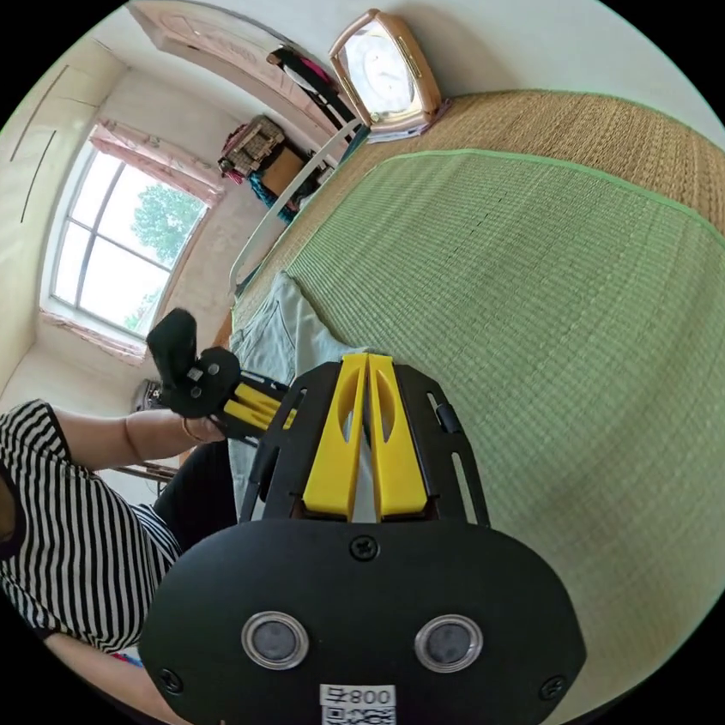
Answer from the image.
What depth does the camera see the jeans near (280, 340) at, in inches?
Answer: The jeans near (280, 340) sits about 17.9 inches away.
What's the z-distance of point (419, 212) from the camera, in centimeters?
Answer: That's 34.0 centimeters.
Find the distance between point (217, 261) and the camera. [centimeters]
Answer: Point (217, 261) sits about 264.9 centimeters away.
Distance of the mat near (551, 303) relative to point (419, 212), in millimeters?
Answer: Somewhere around 262 millimeters.
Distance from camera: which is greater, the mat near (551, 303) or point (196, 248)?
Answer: I'd go with point (196, 248).
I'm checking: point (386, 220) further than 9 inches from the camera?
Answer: yes
